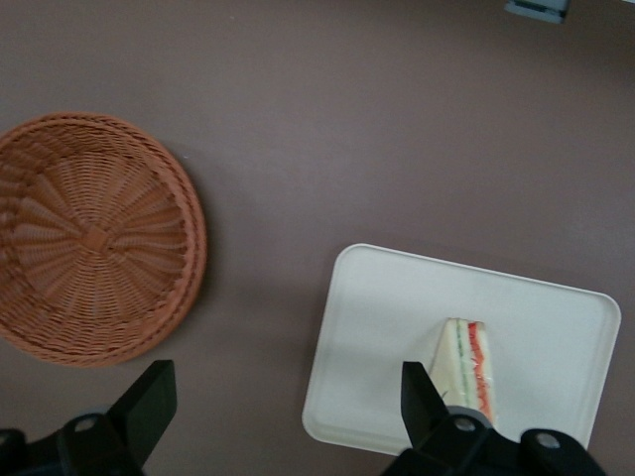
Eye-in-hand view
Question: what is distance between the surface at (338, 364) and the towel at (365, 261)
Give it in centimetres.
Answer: Towel not found

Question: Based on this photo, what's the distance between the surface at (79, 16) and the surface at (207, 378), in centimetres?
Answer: 48.3 centimeters

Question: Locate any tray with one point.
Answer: (397, 328)

